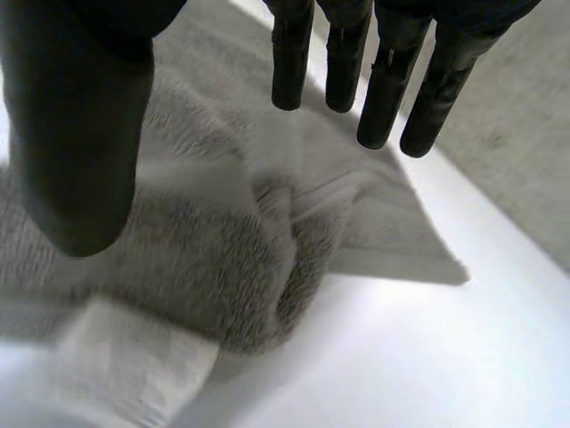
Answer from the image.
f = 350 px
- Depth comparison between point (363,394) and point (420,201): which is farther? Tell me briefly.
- Comparing point (363,394) with point (420,201), the object at greater depth is point (420,201).
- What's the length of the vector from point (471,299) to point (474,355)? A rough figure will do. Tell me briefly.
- The vector from point (471,299) to point (474,355) has a length of 7 cm.
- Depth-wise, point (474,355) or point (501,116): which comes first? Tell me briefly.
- Of the two, point (474,355) and point (501,116), the one nearest the camera is point (474,355).
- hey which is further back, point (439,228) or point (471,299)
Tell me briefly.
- Comparing point (471,299) and point (439,228), the more distant object is point (439,228).
